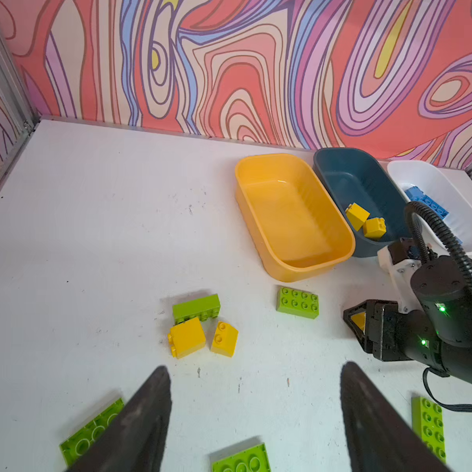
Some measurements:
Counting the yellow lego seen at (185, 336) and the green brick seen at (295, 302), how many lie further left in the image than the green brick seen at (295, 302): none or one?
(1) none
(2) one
2

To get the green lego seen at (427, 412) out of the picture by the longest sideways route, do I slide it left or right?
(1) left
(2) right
1

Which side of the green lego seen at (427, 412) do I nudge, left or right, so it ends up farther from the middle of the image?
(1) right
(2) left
2

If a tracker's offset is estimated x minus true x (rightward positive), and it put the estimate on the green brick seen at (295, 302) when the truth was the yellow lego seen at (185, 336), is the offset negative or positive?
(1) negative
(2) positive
2

